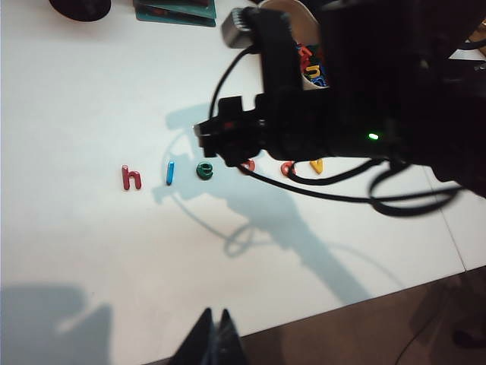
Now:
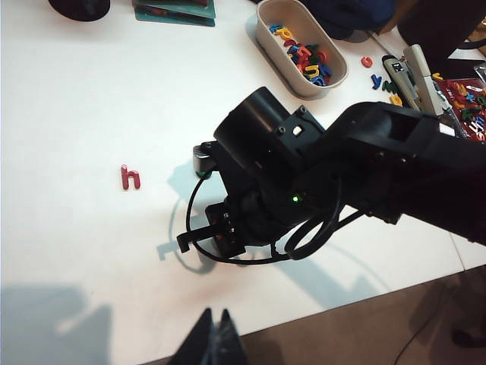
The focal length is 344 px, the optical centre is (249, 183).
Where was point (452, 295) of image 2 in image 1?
[453, 295]
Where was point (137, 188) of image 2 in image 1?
[137, 188]
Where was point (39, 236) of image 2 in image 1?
[39, 237]
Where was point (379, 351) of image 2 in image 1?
[379, 352]
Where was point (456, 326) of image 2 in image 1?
[457, 327]
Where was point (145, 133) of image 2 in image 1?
[145, 133]
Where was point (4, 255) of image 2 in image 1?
[4, 255]
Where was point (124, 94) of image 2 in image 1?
[124, 94]
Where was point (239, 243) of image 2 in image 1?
moved
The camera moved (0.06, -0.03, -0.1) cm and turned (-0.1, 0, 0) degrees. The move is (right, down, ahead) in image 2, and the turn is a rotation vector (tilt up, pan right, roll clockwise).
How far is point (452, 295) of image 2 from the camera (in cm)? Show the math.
Same point in image 1: (453, 295)
Lens distortion: small
Corrected for the turn = (453, 295) rotated by (0.1, 0, 0) degrees = (453, 294)
Disparity in x = 453 − 452 = 1 px, too small to triangulate
Depth by eye ≈ 140.0 cm
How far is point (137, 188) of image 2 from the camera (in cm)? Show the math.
Same point in image 1: (137, 188)
Lens distortion: small
Corrected for the turn = (137, 188) rotated by (0.1, 0, 0) degrees = (137, 187)
Disparity in y = 187 − 188 = -1 px, too small to triangulate
Depth by eye ≈ 43.6 cm
